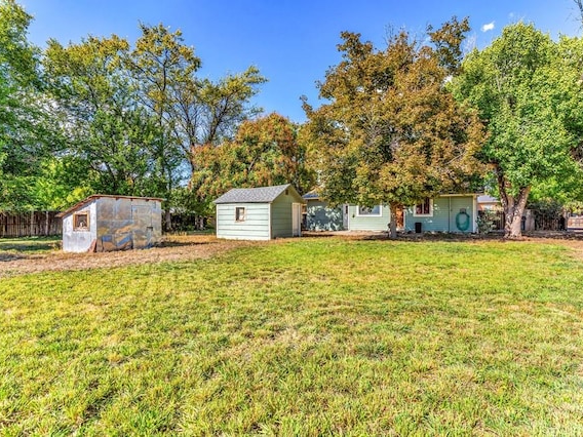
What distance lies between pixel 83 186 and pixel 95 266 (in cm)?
1304

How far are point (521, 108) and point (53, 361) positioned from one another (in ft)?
52.6

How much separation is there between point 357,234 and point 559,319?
44.8ft

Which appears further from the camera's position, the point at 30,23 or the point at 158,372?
the point at 30,23

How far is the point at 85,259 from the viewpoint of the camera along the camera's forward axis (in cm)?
918

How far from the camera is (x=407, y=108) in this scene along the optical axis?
11.7 metres

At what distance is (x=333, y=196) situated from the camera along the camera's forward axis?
13517 mm

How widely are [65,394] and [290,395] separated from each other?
1703mm

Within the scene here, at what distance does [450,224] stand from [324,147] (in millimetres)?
9379

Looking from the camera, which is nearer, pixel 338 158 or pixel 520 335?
pixel 520 335

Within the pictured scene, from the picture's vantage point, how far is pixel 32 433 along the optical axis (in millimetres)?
1968

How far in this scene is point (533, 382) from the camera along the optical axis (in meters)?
2.39

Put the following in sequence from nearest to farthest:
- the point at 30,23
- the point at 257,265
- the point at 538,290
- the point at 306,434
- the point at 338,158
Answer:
the point at 306,434, the point at 538,290, the point at 257,265, the point at 338,158, the point at 30,23

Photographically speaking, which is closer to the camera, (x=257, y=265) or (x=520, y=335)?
(x=520, y=335)

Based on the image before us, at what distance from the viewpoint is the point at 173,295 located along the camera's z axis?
5.06 metres

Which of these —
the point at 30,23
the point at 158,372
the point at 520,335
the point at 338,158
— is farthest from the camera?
the point at 30,23

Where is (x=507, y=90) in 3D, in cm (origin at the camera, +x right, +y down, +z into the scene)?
(922, -545, 1266)

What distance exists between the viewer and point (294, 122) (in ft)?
86.2

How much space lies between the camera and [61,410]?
2.18 m

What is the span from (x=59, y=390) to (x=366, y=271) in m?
5.72

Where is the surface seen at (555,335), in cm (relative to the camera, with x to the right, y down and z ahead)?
(292, 129, 326)

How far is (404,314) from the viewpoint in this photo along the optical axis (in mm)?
4024

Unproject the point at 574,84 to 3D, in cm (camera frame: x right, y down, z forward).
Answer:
(1134, -537, 1182)
